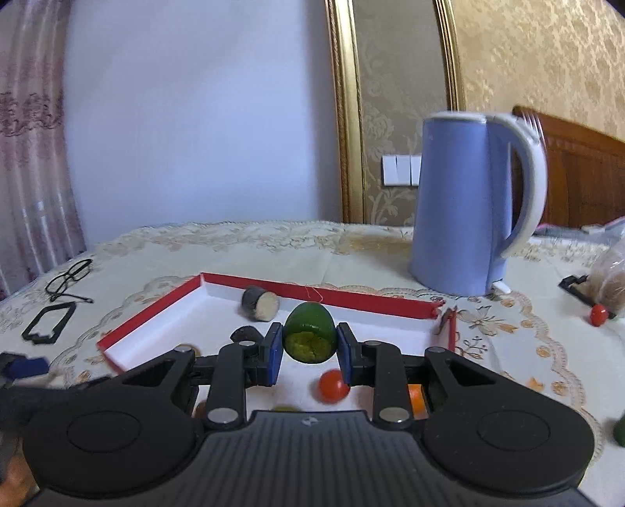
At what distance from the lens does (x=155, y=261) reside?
1.787 feet

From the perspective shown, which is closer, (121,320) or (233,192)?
(121,320)

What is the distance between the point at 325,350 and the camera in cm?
12.2

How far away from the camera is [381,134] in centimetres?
80.8

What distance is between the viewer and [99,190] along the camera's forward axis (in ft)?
3.377

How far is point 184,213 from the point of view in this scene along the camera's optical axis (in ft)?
3.424

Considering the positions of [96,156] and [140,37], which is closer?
[140,37]

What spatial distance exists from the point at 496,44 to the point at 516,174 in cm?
49.6

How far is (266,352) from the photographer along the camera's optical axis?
0.328 ft

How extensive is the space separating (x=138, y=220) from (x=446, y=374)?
1263mm

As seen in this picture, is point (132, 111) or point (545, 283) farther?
point (132, 111)

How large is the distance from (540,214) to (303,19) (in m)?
0.959

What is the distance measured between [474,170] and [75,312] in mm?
611

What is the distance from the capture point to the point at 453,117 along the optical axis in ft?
0.941

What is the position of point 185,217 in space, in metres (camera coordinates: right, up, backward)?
(-0.471, 0.165, -1.050)

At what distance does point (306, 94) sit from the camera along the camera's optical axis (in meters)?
0.859

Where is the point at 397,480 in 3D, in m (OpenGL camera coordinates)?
(0.015, -0.038, -0.038)

